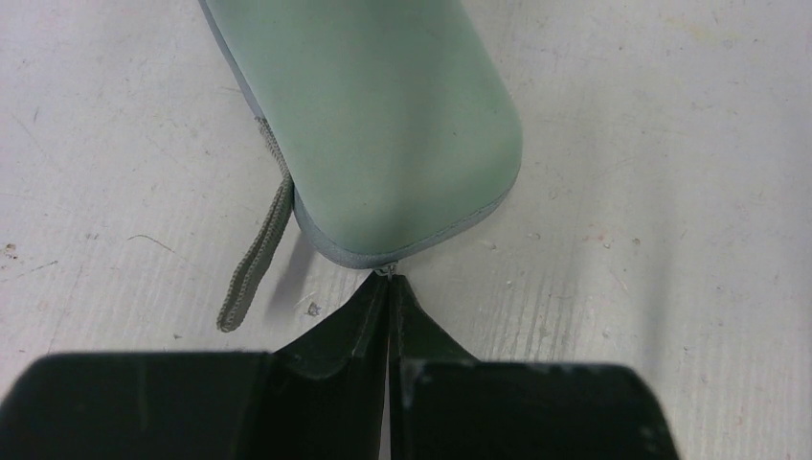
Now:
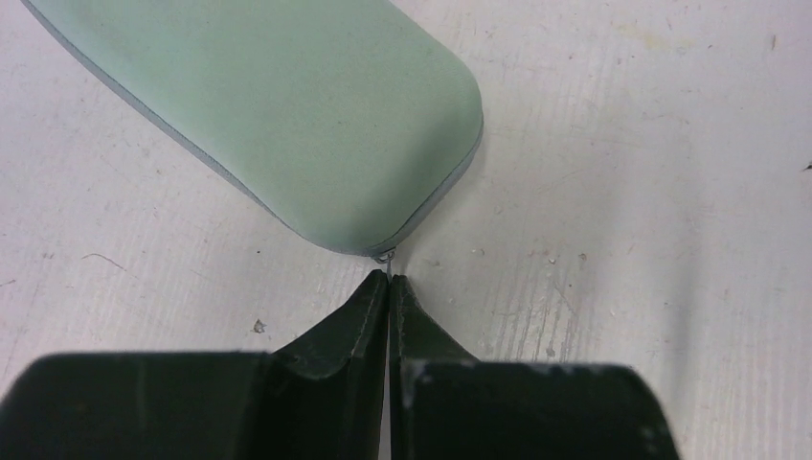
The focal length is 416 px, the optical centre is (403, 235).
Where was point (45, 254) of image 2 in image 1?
[89, 235]
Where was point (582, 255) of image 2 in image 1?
[636, 240]
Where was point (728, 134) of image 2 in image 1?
[774, 125]
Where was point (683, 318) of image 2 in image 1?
[734, 302]
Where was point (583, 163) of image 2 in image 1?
[635, 151]
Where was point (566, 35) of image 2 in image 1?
[616, 27]
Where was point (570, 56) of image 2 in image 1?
[620, 46]
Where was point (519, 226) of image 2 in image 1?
[574, 211]
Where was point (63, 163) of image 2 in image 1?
[107, 142]
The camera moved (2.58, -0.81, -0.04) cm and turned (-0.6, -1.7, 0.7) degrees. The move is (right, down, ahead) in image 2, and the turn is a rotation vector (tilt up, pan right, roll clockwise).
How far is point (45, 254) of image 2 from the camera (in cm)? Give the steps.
In image 1: (89, 235)
Lens distortion: small
With the camera's turn undone = (89, 235) rotated by (0.6, 1.7, -0.7) degrees = (108, 234)
Parallax in x = 108 - 45 = 63 px
Pixels from centre = 108 - 403 = -295 px
Depth = (focal length * move right - pixels from centre * move ahead) / parallax = (416 * 2.58 - (-295) * (-0.04)) / 63 = (1073.28 - 11.8) / 63 = 1061.48 / 63 = 16.8 cm
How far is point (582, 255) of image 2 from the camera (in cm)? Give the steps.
In image 1: (636, 240)
Lens distortion: small
With the camera's turn undone = (636, 240) rotated by (0.6, 1.7, -0.7) degrees = (653, 233)
Parallax in x = 653 - 582 = 71 px
Pixels from centre = 653 - 403 = 250 px
Depth = (focal length * move right - pixels from centre * move ahead) / parallax = (416 * 2.58 - 250 * (-0.04)) / 71 = (1073.28 - (-10)) / 71 = 1083.28 / 71 = 15.3 cm
